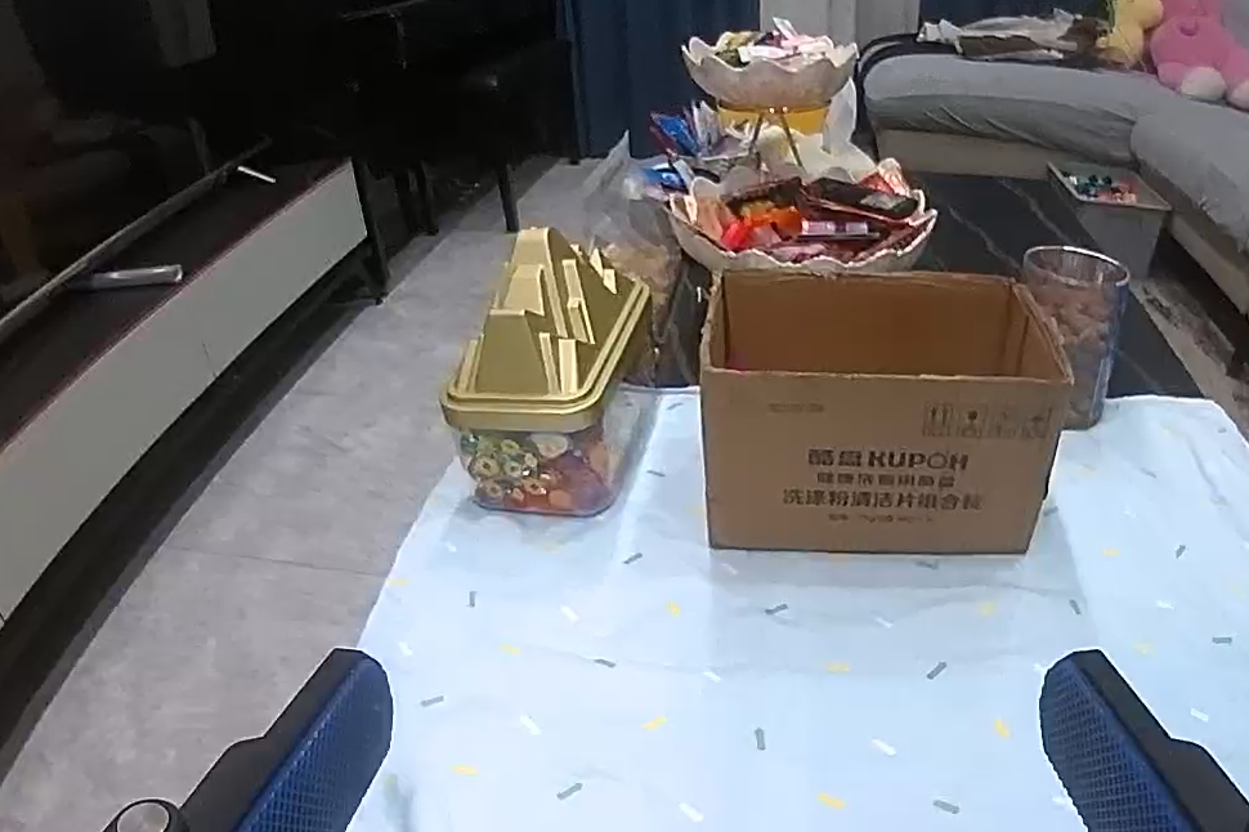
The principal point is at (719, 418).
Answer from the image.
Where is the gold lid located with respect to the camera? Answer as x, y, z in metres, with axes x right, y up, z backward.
(-0.114, 0.025, -0.544)
